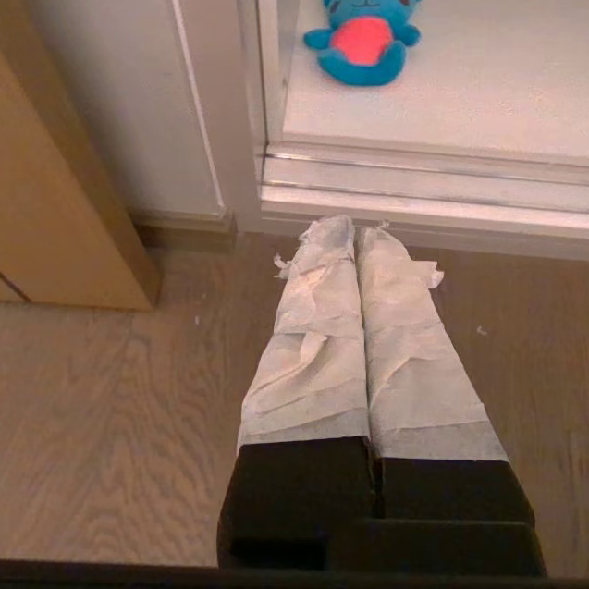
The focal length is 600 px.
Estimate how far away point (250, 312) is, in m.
0.743
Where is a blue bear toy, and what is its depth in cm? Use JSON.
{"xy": [367, 37], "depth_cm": 74.0}
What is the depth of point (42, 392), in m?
0.700
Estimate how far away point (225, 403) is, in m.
0.696
